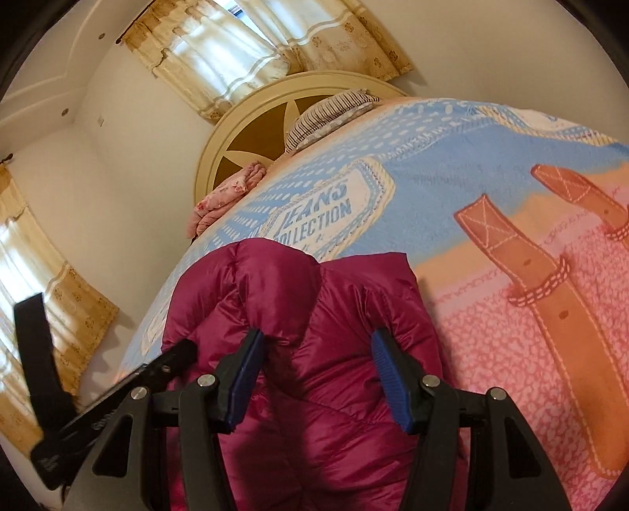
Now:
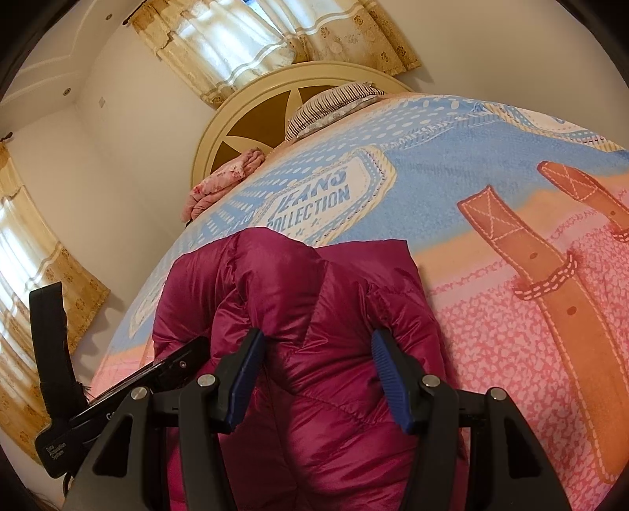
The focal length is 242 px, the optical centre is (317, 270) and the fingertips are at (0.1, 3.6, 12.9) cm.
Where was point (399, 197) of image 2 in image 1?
[398, 210]
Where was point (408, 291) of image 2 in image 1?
[406, 298]
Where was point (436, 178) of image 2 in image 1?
[433, 188]
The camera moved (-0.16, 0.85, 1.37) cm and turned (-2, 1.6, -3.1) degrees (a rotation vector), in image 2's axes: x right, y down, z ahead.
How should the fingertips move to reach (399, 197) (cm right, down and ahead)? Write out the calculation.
Same point in image 1: (398, 210)
Lens distortion: small
With the camera's turn undone = (398, 210) rotated by (2, -1.6, 3.1) degrees = (395, 206)
Shift in y = 206 - 197 = 9 px, too small to triangulate
Estimated depth: about 28.1 cm
Right of the camera: about 10.3 cm
Down from the camera: about -9.1 cm
Offset = (right, down, depth) - fingertips = (10.3, -9.1, 28.1) - (0.1, 3.6, 12.9) = (10.2, -12.7, 15.2) cm
Would closing now pinch that exact spot? no
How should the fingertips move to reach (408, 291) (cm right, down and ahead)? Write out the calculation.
Same point in image 1: (406, 298)
Lens distortion: small
With the camera's turn undone = (406, 298) rotated by (2, -1.6, 3.1) degrees = (397, 294)
Shift in x = 397 - 408 = -11 px
Pixels from centre = 397 - 317 = 80 px
Depth = (focal length * move right - pixels from centre * move ahead) / shift = (242 * (-0.16) - 80 * 1.37) / (-11) = (-38.72 - 109.6) / (-11) = -148.32 / (-11) = 13.5 cm
Right of the camera: about 5.4 cm
Down from the camera: about 1.2 cm
Offset = (right, down, depth) - fingertips = (5.4, 1.2, 13.5) - (0.1, 3.6, 12.9) = (5.3, -2.4, 0.6) cm
Would closing now pinch that exact spot? no
